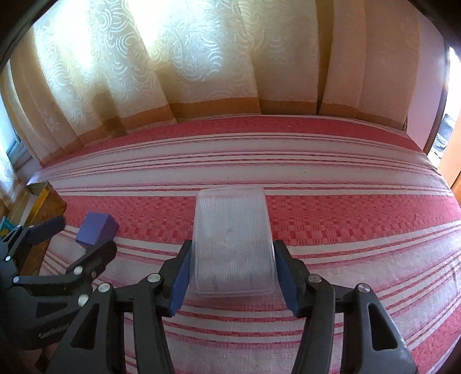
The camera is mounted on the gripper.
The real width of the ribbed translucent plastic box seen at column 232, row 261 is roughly 5 centimetres.
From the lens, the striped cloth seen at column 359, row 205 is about 14 centimetres away.
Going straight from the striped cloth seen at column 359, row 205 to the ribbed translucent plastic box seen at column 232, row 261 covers 13 centimetres.
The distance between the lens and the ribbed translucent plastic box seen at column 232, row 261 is 10 centimetres.
